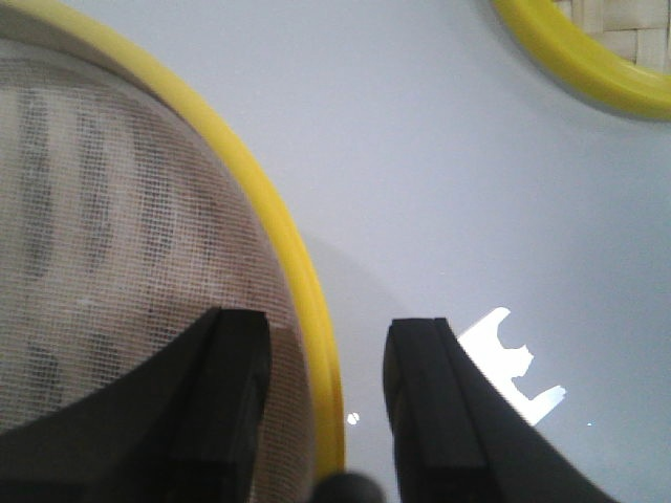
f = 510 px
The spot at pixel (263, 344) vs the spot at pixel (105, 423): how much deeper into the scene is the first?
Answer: Approximately 3.2 centimetres
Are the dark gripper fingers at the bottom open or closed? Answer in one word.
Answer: Open
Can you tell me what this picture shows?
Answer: A black two-fingered gripper hovers over a pale surface, near a large round item with a woven-looking inside and a yellow rim, with part of another yellow-edged item in the top right corner.
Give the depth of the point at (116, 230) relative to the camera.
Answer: Approximately 14.8 centimetres
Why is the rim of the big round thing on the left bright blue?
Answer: It's yellow, not blue.
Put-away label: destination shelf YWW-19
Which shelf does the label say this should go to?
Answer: It should go to shelf YWW-19.
